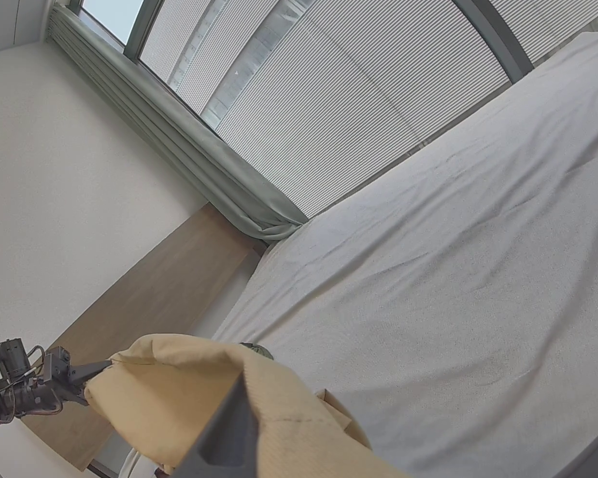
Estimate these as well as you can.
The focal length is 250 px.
Q: Has the spot at (449,390) got more than 460 mm of space between it and the camera?
A: nope
Q: What distance is there between the spot at (185,231) and the spot at (449,390)?
A: 1298 mm
Q: I'm trying to figure out if the spot at (193,246) or the spot at (474,320) is closer to the camera. Which?
A: the spot at (474,320)
Q: How much distance separates the camera from the spot at (58,213)?
A: 855 mm
Q: Tell me the depth offset from the spot at (337,242) to the spot at (185,231).
A: 365 mm
Q: distance the spot at (65,287) and the spot at (193,246)
A: 656 mm
Q: I'd like the distance from the camera to the spot at (65,287).
A: 763 mm
